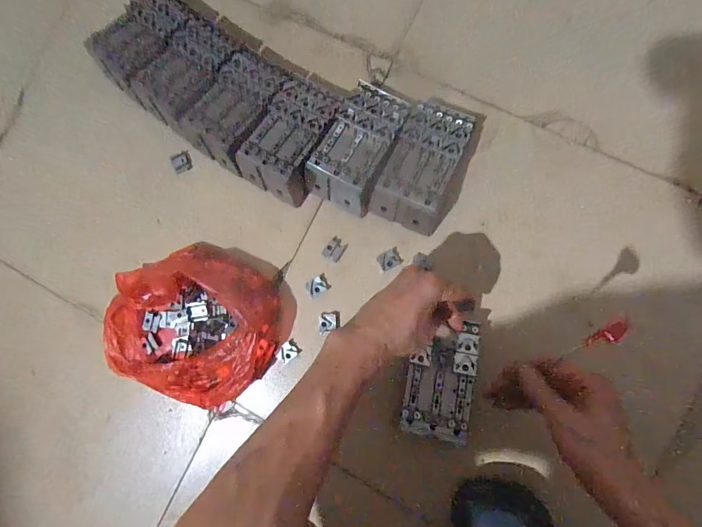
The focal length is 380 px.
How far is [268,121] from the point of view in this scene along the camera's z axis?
1.527 feet

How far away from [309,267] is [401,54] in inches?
12.10

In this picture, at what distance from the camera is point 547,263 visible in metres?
0.463

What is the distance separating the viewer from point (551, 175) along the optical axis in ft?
1.513

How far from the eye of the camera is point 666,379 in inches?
17.27

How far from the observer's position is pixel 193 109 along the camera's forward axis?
47.0 cm

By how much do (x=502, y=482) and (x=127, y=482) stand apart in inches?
32.71

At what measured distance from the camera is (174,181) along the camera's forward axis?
526mm

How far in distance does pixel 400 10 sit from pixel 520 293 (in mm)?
397

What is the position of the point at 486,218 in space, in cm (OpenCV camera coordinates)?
(17.0, -5.6, 47.4)

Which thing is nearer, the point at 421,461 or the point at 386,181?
the point at 386,181

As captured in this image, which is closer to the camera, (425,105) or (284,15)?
(425,105)

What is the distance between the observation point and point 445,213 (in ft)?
1.546

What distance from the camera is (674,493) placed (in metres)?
0.424

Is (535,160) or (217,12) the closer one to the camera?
(535,160)

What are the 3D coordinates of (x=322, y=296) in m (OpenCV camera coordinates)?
(-0.037, 0.043, 0.492)

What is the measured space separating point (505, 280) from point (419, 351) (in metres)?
0.143

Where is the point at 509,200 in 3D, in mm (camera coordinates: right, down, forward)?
(197, -79, 470)

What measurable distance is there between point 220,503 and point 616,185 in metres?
0.515

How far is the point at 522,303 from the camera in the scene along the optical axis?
0.464 meters

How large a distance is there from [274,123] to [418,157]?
18.1cm
